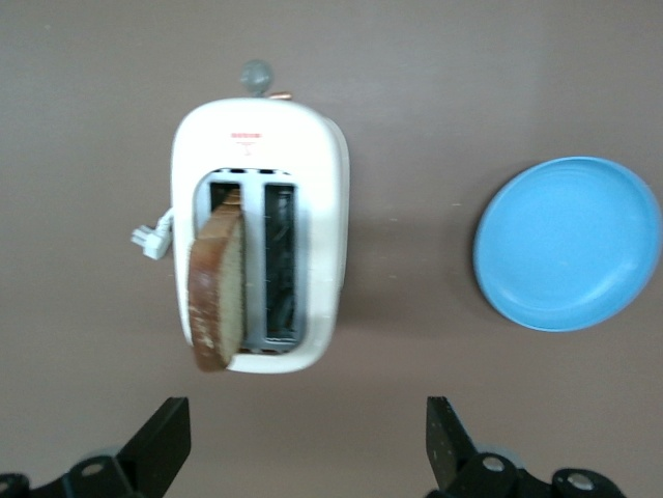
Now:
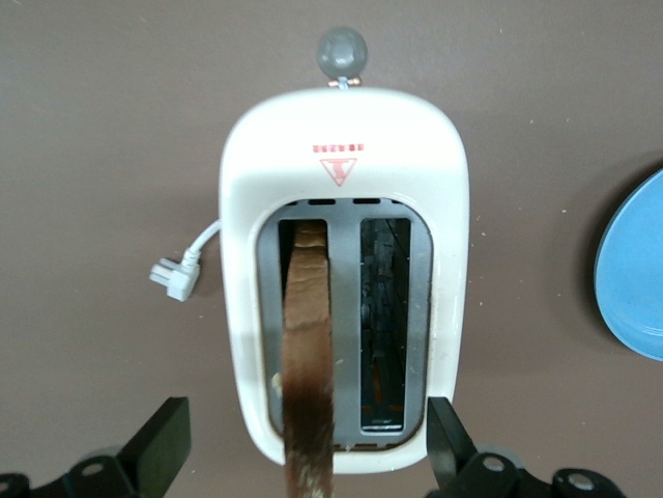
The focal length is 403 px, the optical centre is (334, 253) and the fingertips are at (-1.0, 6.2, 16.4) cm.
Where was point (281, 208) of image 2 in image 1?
[211, 173]
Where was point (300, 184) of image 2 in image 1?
[223, 157]
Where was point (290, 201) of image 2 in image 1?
[217, 169]
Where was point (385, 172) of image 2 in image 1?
[276, 153]
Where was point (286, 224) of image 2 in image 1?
[217, 187]
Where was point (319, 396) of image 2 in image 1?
[208, 273]
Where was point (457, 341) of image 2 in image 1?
[335, 276]
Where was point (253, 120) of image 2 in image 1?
[195, 116]
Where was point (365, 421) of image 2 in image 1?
[270, 335]
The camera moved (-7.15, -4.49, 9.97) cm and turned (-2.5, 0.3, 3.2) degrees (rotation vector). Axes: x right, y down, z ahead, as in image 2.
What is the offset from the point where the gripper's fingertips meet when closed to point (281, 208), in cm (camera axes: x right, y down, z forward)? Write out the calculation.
Match in image 1: (211, 173)
Lens distortion: small
With the camera's turn undone = (211, 173) rotated by (2.5, -0.3, -3.2) degrees = (203, 162)
Shift in x = 203 - 281 = -78 px
Pixels from centre = 203 - 334 = -131 px
Depth = (focal length * move right - pixels from centre * move ahead) / shift = (403 * (-7.15) - (-131) * 9.97) / (-78) = (-2881.45 - (-1306.07)) / (-78) = -1575.38 / (-78) = 20.2 cm
Right of the camera = (x - centre x) * depth / focal length = (281 - 334) * 20.2 / 403 = -2.7 cm
Down from the camera = (y - centre y) * depth / focal length = (208 - 253) * 20.2 / 403 = -2.3 cm
Offset = (right, down, depth) - fingertips = (-2.7, -2.3, 20.2) - (-1.0, 6.2, 16.4) = (-1.7, -8.5, 3.8) cm
Is that point where the fingertips would close? no
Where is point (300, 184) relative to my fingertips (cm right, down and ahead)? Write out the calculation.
Match in image 1: (223, 157)
Lens distortion: small
With the camera's turn undone = (223, 157) rotated by (2.5, -0.3, -3.2) degrees = (214, 145)
Shift in x = 214 - 300 = -86 px
Pixels from centre = 214 - 334 = -120 px
Depth = (focal length * move right - pixels from centre * move ahead) / shift = (403 * (-7.15) - (-120) * 9.97) / (-86) = (-2881.45 - (-1196.4)) / (-86) = -1685.05 / (-86) = 19.6 cm
Right of the camera = (x - centre x) * depth / focal length = (300 - 334) * 19.6 / 403 = -1.7 cm
Down from the camera = (y - centre y) * depth / focal length = (184 - 253) * 19.6 / 403 = -3.4 cm
Offset = (right, down, depth) - fingertips = (-1.7, -3.4, 19.6) - (-1.0, 6.2, 16.4) = (-0.7, -9.6, 3.2) cm
Is that point where the fingertips would close? no
